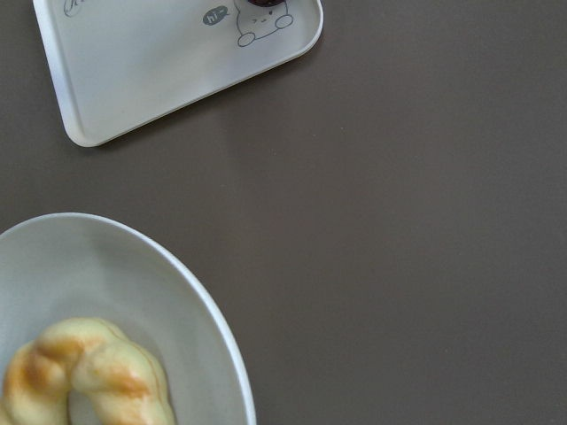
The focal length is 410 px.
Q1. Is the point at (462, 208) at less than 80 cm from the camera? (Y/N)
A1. Y

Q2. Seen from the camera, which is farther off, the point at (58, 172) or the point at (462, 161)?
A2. point at (58, 172)

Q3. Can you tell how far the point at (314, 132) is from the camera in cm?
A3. 38.6

